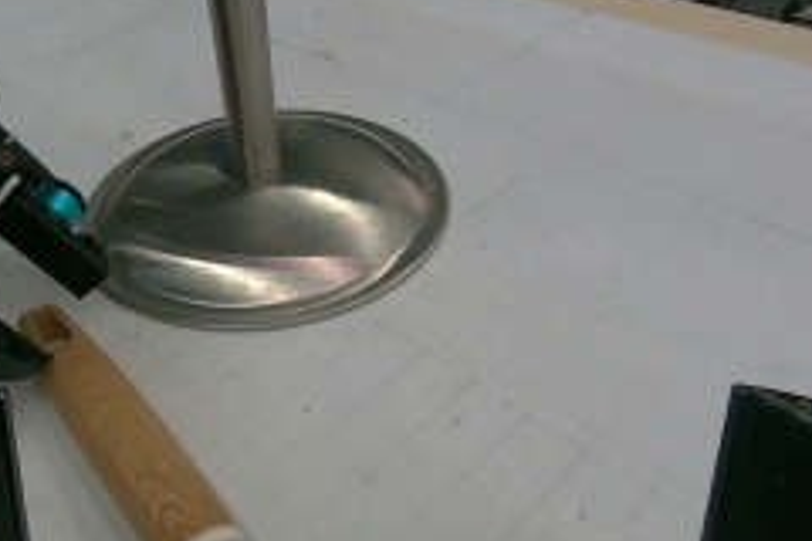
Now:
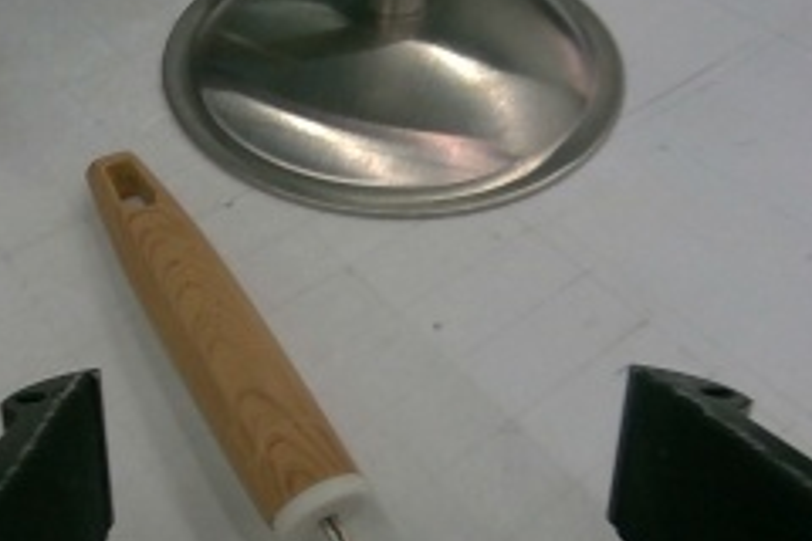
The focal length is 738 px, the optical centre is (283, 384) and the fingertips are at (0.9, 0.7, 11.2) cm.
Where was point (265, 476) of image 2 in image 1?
[159, 537]
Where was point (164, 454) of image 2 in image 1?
[88, 538]
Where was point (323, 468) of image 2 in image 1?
[203, 523]
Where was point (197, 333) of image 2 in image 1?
[104, 435]
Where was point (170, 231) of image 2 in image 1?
[83, 361]
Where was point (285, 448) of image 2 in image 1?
[173, 512]
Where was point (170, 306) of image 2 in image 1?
[83, 418]
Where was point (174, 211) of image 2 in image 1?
[87, 345]
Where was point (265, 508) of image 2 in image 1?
out of view
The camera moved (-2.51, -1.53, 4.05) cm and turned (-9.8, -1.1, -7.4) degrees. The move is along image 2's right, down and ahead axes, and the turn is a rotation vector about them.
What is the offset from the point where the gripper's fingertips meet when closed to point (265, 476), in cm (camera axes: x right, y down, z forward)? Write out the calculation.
In image 1: (159, 537)
Lens distortion: small
Corrected for the turn = (159, 537) rotated by (9.8, 1.1, 7.4) degrees = (165, 393)
Parallax in x = 165 − 265 = -100 px
Pixels from centre = 165 − 283 = -118 px
Depth = (focal length × move right − pixels from centre × move ahead) / parallax = (738 × (-2.51) − (-118) × 4.05) / (-100) = (-1852.38 − (-477.9)) / (-100) = -1374.48 / (-100) = 13.7 cm
Right of the camera = (x − centre x) × depth / focal length = (265 − 283) × 13.7 / 738 = -0.3 cm
Down from the camera = (y − centre y) × depth / focal length = (476 − 384) × 13.7 / 738 = 1.7 cm
Offset = (right, down, depth) − fingertips = (-0.3, 1.7, 13.7) − (0.9, 0.7, 11.2) = (-1.2, 1.0, 2.5) cm
Is that point where the fingertips would close? no
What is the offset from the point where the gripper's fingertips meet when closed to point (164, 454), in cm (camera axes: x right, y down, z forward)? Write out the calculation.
In image 1: (88, 538)
Lens distortion: small
Corrected for the turn = (88, 538) rotated by (9.8, 1.1, 7.4) degrees = (97, 385)
Parallax in y = 385 − 454 = -69 px
Pixels from centre = 385 − 384 = 1 px
Depth = (focal length × move down − pixels from centre × move ahead) / parallax = (738 × (-1.53) − 1 × 4.05) / (-69) = (-1129.14 − 4.05) / (-69) = -1133.19 / (-69) = 16.4 cm
Right of the camera = (x − centre x) × depth / focal length = (164 − 283) × 16.4 / 738 = -2.6 cm
Down from the camera = (y − centre y) × depth / focal length = (454 − 384) × 16.4 / 738 = 1.6 cm
Offset = (right, down, depth) − fingertips = (-2.6, 1.6, 16.4) − (0.9, 0.7, 11.2) = (-3.5, 0.9, 5.2) cm
Is that point where the fingertips would close? no
